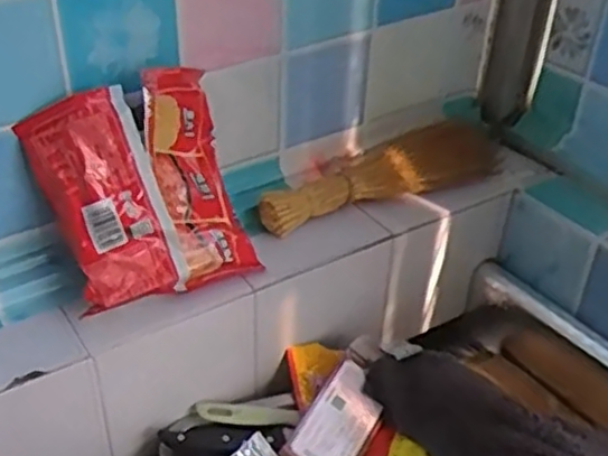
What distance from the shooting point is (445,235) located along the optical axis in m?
0.762

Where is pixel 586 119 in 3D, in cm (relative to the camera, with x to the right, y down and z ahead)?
(27.4, -10.7, 80.2)

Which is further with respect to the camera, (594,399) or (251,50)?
(594,399)

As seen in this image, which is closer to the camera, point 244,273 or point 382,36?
point 244,273

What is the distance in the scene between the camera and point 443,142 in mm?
780

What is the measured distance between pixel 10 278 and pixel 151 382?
152 millimetres

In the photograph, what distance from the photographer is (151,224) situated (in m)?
0.595

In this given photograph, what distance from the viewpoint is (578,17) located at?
0.785 m

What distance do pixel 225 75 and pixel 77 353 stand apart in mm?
268

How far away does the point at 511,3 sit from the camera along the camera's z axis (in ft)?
2.610

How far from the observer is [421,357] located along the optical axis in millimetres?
679

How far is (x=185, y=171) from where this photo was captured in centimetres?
62.8

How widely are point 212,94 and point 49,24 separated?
0.156m

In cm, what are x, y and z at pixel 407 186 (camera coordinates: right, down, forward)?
(9.7, -4.0, 75.9)

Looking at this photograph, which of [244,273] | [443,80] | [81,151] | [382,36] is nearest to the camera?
[81,151]

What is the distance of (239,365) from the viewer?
689mm

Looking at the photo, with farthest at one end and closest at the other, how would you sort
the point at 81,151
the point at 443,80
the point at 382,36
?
the point at 443,80 → the point at 382,36 → the point at 81,151

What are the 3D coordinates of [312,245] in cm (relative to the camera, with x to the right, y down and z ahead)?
(0.7, 1.7, 70.1)

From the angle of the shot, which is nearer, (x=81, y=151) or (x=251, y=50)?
(x=81, y=151)

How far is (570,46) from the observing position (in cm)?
79.9

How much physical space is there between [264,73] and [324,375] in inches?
11.01

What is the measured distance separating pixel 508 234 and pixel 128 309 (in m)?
0.406

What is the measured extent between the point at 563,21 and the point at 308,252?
350 mm
